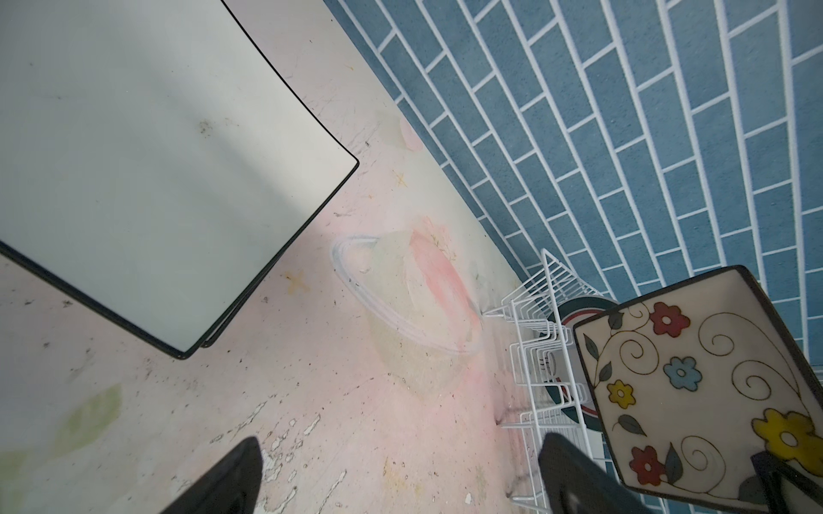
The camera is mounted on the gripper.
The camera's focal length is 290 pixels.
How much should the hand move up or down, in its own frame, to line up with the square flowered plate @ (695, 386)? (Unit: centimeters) Down by 17.6 cm
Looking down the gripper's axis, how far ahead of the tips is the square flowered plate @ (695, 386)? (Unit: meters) Approximately 0.194 m
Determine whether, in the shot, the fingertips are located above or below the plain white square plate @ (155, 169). Below
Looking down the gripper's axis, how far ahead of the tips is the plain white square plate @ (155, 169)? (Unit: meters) Approximately 0.113 m
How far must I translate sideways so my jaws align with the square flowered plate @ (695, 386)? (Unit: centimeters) Right by 36.3 cm
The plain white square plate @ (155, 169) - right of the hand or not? Nope
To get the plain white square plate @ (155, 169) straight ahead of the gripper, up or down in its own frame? Up
